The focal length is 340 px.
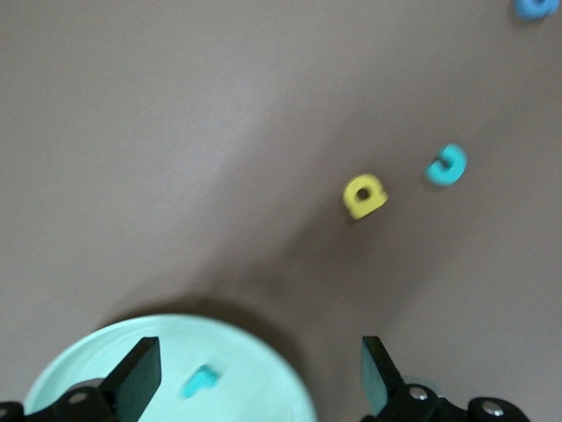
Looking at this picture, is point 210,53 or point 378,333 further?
point 378,333

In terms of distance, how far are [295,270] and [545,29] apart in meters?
0.236

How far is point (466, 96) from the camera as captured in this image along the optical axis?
23.2cm

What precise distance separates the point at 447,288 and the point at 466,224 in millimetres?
49

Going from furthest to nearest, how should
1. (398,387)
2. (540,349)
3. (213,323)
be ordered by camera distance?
1. (540,349)
2. (213,323)
3. (398,387)

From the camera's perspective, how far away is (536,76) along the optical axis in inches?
9.15

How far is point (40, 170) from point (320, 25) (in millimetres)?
208

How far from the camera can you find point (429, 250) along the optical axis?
0.246 meters

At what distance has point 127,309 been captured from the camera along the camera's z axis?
240mm

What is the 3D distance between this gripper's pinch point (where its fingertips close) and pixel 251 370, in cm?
9.3

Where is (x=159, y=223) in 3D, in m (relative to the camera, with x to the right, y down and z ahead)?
(-0.085, 0.006, 0.233)

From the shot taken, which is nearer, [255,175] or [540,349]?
[255,175]

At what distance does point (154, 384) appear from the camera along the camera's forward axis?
0.142 metres

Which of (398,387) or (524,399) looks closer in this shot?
(398,387)

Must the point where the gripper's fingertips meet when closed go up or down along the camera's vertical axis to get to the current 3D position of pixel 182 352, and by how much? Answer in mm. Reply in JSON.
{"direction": "down", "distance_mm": 35}

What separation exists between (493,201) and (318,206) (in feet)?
0.418

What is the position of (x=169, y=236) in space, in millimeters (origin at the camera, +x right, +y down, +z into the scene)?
(-79, 15, 234)

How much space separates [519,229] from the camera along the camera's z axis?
0.248 metres

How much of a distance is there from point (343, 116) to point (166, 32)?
12.7 cm

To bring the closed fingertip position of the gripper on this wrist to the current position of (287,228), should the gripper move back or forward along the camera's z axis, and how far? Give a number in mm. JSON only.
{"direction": "forward", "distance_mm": 74}

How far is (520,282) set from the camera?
254 millimetres

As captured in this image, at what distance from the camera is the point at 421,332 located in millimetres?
256

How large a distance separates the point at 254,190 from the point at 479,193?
0.527ft

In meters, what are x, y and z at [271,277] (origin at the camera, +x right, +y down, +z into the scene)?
(-0.008, 0.044, 0.242)

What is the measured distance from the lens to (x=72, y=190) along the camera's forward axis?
22.6 cm

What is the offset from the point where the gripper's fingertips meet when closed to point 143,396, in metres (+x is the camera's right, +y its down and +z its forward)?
(-0.044, 0.008, -0.033)

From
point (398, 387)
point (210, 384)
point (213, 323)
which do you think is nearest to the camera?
point (398, 387)
